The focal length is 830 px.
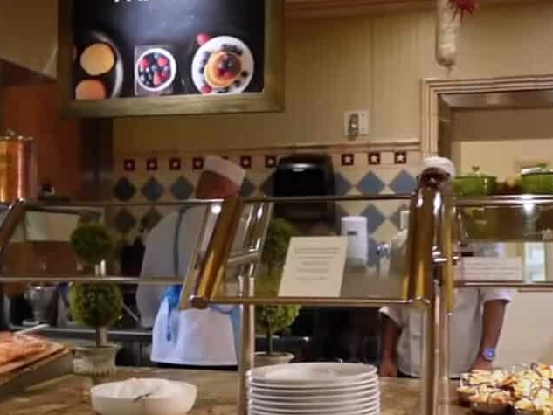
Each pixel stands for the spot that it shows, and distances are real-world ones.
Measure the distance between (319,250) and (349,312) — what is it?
219 cm

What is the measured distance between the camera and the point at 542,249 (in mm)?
4067

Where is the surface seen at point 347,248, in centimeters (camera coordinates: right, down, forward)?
(16, 9, 183)

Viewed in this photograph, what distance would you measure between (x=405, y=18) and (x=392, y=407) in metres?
2.78

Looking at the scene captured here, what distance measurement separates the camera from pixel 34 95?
4.28 m

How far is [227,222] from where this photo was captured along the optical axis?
188 cm

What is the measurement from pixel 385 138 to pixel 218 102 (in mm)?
1655

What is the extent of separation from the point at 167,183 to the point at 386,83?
1351 mm

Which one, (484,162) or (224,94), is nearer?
(224,94)

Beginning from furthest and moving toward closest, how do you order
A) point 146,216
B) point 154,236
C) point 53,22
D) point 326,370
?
point 146,216
point 154,236
point 53,22
point 326,370

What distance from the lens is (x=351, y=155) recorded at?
447cm

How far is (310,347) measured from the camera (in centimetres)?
379

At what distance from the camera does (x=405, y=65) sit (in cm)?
438

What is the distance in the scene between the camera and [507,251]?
2.55 metres

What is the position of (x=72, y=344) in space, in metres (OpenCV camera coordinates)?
(-0.70, 0.47, 2.83)

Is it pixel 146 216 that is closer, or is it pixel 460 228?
pixel 460 228

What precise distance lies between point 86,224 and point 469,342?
1950mm

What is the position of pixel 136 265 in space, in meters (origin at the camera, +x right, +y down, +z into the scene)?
(-0.70, 0.29, 4.15)

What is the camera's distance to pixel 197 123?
470 centimetres

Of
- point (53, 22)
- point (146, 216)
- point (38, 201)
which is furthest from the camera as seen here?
point (146, 216)

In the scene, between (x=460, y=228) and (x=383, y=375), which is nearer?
(x=460, y=228)

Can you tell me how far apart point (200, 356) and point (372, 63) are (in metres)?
1.86

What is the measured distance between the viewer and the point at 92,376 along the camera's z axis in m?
2.44
